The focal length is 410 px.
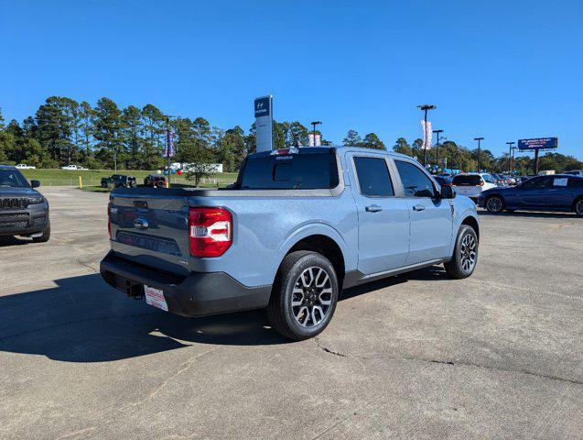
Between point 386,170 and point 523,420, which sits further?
point 386,170

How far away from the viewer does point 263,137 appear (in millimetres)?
18469

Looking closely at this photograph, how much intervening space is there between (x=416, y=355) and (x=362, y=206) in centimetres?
150

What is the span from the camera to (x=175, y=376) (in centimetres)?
308

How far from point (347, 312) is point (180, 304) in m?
2.07

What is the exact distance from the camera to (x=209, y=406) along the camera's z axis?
2.67 m

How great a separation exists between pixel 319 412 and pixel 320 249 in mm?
1679

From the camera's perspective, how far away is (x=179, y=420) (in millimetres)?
2523

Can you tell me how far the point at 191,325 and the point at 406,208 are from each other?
2.68 metres

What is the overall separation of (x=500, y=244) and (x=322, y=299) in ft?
22.6

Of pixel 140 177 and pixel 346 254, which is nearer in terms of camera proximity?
pixel 346 254

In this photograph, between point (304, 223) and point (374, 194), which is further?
point (374, 194)

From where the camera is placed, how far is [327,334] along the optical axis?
12.7 ft

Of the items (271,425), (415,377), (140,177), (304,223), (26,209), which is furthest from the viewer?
(140,177)

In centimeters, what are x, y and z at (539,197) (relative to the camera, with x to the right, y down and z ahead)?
(938, -85, 1569)

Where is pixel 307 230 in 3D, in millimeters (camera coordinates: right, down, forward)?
(143, 91, 3598)

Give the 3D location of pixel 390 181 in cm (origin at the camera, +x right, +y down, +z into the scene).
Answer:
(113, -43, 475)

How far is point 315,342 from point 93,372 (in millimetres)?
1793

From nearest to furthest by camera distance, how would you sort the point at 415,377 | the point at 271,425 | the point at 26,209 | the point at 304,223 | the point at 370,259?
the point at 271,425 → the point at 415,377 → the point at 304,223 → the point at 370,259 → the point at 26,209

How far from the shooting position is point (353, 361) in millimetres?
3305

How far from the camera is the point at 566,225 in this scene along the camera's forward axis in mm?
12969

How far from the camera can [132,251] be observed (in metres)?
3.82

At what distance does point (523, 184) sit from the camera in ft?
53.1
